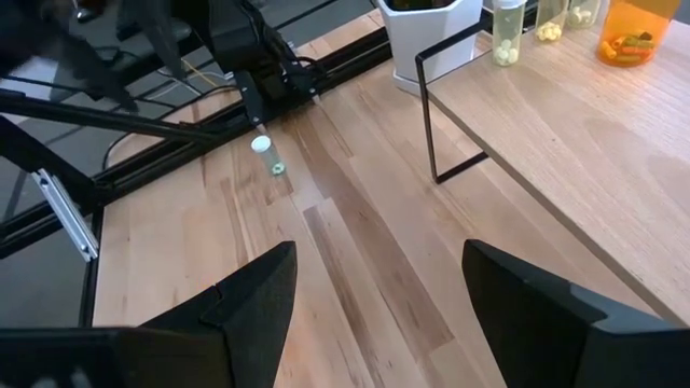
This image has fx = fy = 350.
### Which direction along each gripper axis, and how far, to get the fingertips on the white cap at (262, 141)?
0.135m to the left, 0.046m down and 0.380m forward

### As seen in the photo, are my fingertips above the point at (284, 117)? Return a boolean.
false

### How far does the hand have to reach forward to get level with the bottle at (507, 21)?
approximately 0.211m

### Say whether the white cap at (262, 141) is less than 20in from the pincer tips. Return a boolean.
true

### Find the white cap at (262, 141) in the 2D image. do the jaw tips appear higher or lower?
lower

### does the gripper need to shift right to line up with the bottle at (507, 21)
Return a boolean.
true

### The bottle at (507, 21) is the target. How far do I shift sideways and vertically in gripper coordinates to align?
0.113m to the right and 0.088m up

